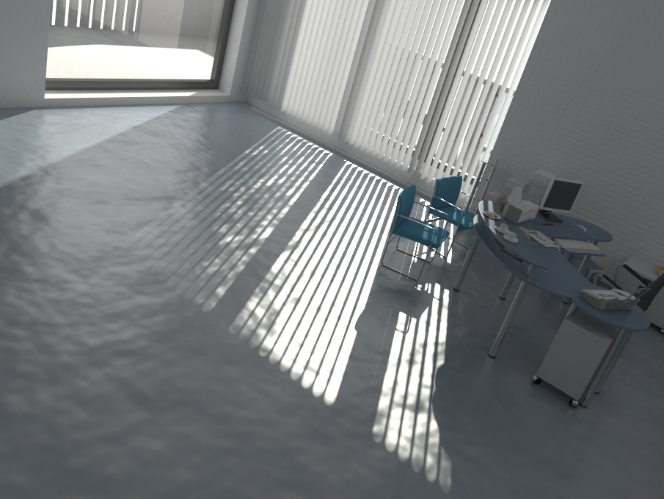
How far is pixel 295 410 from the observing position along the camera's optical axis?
404 centimetres

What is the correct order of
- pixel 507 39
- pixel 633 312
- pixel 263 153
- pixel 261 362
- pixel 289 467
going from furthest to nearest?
pixel 263 153 → pixel 507 39 → pixel 633 312 → pixel 261 362 → pixel 289 467

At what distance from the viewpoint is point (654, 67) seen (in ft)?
21.5

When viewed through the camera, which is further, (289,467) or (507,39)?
(507,39)

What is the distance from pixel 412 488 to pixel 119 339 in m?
2.06

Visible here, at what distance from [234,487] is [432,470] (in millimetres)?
1229

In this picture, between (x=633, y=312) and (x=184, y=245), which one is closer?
(x=633, y=312)

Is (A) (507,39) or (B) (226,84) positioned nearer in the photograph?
(A) (507,39)

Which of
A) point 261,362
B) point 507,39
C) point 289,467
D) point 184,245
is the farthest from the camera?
point 507,39

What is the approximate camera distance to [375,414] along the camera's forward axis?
13.8ft

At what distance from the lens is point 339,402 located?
13.9ft

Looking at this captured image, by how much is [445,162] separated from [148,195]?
387cm

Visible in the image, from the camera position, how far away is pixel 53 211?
18.0ft

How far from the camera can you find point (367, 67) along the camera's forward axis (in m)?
8.71

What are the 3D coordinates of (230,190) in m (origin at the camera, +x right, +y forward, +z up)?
(-1.08, 6.88, 0.62)

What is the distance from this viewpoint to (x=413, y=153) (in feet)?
29.5

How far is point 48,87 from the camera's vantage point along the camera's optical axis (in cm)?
786

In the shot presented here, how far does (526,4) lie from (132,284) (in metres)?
5.31

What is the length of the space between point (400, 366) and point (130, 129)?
4.71 meters

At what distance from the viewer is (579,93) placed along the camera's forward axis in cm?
704

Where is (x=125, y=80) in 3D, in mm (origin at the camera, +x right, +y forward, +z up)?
(-2751, 8677, 2242)

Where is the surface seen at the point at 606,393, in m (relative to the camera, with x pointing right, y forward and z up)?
(2.21, 5.23, -1.16)

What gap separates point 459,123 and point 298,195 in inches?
91.3
